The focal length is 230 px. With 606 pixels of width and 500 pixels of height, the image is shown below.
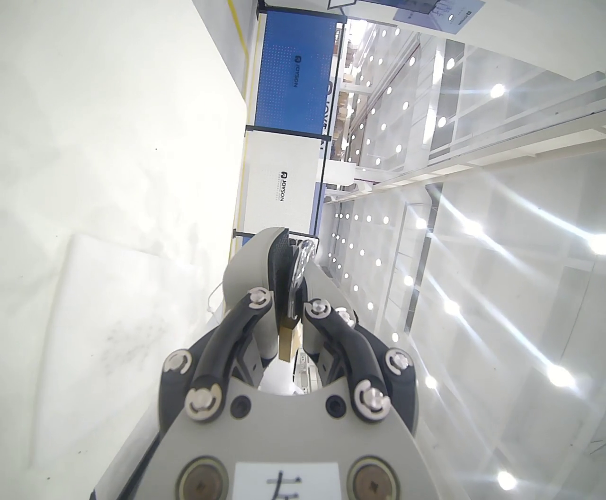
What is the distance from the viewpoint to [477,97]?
6.027 meters

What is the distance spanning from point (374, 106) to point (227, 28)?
910.0 centimetres

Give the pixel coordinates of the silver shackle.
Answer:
(303, 263)

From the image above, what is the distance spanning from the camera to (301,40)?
8.831 feet

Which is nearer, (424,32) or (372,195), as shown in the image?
(424,32)

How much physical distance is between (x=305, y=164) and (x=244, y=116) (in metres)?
2.519

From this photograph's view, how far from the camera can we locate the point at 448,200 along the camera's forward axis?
24.376 feet

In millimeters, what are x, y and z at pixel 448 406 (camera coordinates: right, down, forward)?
(4796, 4903, 6741)

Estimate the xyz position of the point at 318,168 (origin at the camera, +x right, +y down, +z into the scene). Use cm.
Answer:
(31.2, -109.1, 302.9)

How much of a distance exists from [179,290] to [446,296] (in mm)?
8731

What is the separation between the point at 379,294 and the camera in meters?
9.166

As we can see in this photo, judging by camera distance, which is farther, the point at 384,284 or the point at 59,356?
the point at 384,284

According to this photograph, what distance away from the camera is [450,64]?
6.596 meters

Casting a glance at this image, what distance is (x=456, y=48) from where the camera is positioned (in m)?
6.362

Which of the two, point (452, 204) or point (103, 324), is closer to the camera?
point (103, 324)

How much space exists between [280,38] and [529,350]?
27.691 feet

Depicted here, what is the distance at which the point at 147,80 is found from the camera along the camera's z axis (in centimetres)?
22.8

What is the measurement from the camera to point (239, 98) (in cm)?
54.5
